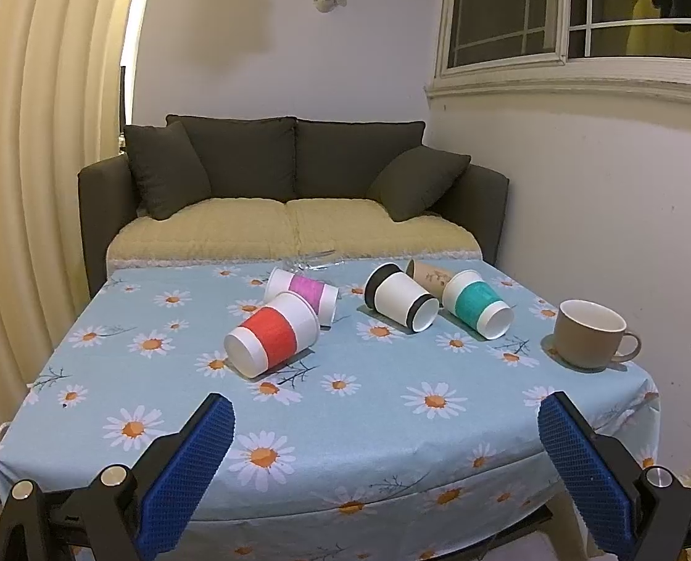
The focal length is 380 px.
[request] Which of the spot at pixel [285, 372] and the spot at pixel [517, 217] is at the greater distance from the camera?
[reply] The spot at pixel [517, 217].
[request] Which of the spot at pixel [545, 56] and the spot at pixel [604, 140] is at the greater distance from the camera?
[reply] The spot at pixel [545, 56].
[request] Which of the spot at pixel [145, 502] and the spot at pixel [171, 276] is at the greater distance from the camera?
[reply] The spot at pixel [171, 276].
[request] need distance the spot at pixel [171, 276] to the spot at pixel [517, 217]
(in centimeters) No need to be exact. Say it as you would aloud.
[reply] One hundred two centimetres.
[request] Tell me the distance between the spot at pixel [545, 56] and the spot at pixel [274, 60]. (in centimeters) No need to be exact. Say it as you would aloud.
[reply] One hundred thirteen centimetres.
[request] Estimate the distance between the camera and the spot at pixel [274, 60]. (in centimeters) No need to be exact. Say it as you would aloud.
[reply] One hundred forty-eight centimetres.
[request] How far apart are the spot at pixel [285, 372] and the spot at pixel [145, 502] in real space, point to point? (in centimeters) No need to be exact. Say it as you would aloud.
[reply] Thirty-six centimetres.
